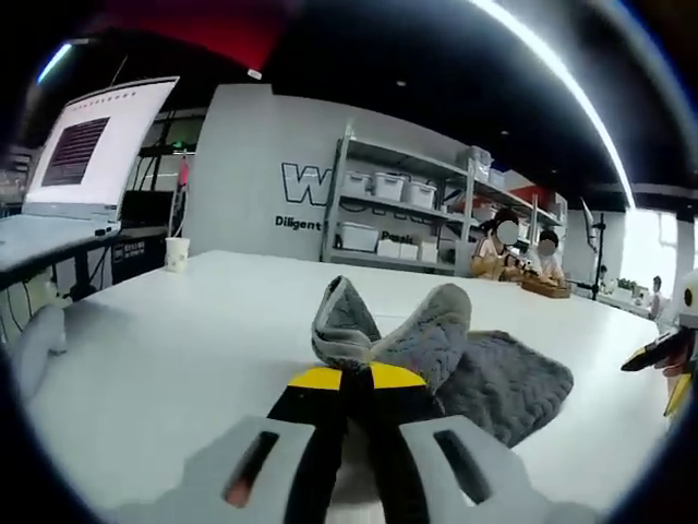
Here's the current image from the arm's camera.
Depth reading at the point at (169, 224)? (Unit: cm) 188
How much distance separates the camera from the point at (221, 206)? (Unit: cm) 223
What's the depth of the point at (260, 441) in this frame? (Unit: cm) 5
